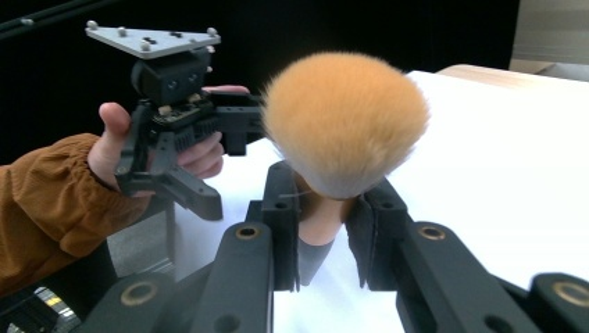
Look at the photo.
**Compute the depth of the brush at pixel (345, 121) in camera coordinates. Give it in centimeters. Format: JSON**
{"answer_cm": 5.7}

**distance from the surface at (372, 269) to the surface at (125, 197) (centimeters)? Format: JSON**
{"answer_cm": 27.2}

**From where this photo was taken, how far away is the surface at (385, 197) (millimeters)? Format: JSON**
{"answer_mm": 80}

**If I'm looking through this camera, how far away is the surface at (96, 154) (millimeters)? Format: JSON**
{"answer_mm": 252}

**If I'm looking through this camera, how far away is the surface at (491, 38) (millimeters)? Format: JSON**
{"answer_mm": 1131}

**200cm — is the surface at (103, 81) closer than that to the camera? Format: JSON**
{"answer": true}

